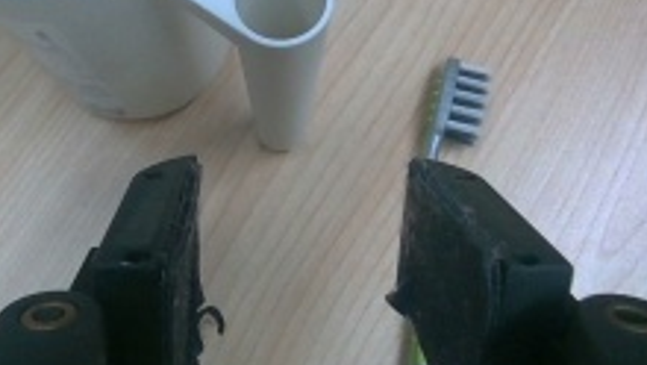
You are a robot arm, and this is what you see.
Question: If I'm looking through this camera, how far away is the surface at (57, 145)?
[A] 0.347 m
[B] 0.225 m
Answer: B

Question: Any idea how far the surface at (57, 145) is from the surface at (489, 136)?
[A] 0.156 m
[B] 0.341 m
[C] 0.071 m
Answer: A

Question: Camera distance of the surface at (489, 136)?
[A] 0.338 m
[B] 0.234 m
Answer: B

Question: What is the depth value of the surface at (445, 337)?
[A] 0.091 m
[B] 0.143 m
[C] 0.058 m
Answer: A

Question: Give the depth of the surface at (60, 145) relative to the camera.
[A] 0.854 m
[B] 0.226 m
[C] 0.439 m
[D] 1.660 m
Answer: B

